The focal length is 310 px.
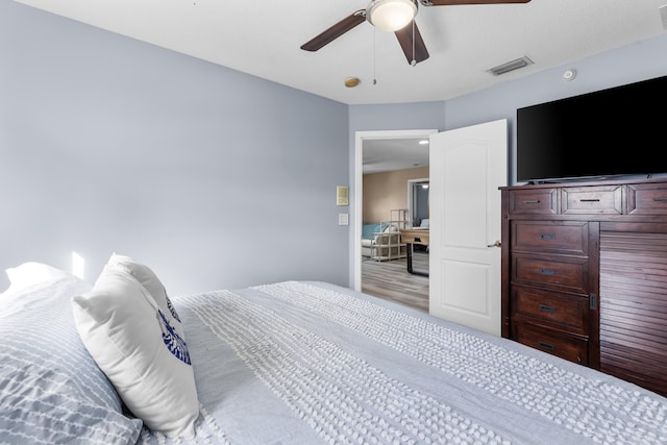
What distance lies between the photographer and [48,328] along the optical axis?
0.73m

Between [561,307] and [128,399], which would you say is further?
[561,307]

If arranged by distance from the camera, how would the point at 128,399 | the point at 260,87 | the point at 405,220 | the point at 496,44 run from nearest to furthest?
the point at 128,399 < the point at 496,44 < the point at 260,87 < the point at 405,220

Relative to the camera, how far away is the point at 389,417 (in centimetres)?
73

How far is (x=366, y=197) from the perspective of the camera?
10234 mm

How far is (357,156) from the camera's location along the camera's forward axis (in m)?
3.43

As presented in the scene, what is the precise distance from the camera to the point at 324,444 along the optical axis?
2.14 ft

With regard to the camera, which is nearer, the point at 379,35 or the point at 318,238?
the point at 379,35

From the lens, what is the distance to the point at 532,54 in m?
2.38

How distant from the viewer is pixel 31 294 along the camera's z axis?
3.19ft

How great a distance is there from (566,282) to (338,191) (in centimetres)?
211

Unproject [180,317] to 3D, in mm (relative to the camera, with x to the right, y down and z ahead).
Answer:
(-741, 461, 1482)

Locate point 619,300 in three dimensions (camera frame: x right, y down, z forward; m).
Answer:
(1.71, 0.47, 1.82)

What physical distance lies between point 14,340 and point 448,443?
920 millimetres

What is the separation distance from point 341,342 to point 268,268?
1.77 meters

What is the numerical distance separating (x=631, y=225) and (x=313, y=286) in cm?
195

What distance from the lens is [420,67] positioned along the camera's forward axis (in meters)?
2.55

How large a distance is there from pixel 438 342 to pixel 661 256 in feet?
5.04

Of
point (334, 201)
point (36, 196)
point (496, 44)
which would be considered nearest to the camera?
point (36, 196)

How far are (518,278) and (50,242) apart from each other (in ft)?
10.3

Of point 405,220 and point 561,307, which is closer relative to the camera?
point 561,307

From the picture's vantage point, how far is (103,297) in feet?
2.28

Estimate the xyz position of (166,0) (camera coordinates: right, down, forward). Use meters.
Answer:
(-0.96, -1.28, 1.76)
